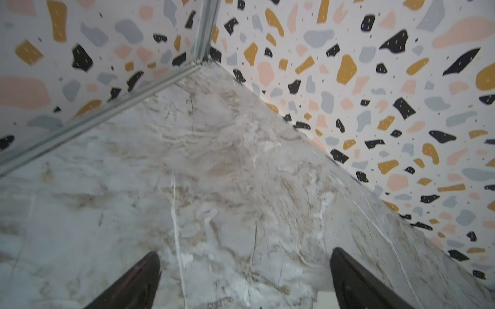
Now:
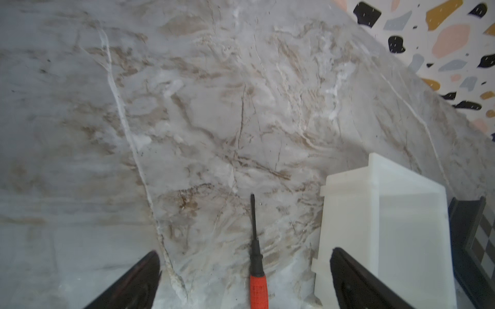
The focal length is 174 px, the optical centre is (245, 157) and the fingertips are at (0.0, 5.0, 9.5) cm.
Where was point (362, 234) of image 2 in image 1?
out of view
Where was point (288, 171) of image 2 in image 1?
[288, 286]
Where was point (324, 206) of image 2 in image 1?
out of view
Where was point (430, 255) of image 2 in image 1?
out of view
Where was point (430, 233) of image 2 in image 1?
out of view
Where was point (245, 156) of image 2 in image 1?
[257, 272]
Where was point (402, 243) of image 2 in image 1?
out of view
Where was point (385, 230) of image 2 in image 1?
out of view
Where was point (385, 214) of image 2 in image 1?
out of view
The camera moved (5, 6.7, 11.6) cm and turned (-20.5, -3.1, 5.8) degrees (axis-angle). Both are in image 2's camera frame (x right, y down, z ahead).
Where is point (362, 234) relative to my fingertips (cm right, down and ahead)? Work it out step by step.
In image 1: out of view, so can't triangulate
Depth by eye ≈ 17.1 cm
Right of the camera ≈ 11.6 cm
Down from the camera ≈ 7.1 cm
From the fingertips = (right, down, depth) - fingertips = (11.6, 7.1, 17.1) - (0.0, 5.0, 9.5) = (11.6, 2.1, 7.6) cm
Between the fingers? no
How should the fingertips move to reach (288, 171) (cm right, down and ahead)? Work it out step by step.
In image 1: (288, 286)
Lens distortion: small, but non-square pixels can throw off triangulation
Depth by eye ≈ 23.9 cm
Right of the camera = (x - centre x) × depth / focal length = (288 - 245) × 23.9 / 174 = 5.9 cm
Down from the camera = (y - centre y) × depth / focal length = (171 - 157) × 23.9 / 174 = 1.9 cm
From the fingertips = (right, down, depth) - fingertips = (5.9, 1.9, 23.9) - (0.0, 5.0, 9.5) = (5.9, -3.1, 14.4) cm
Between the fingers? no
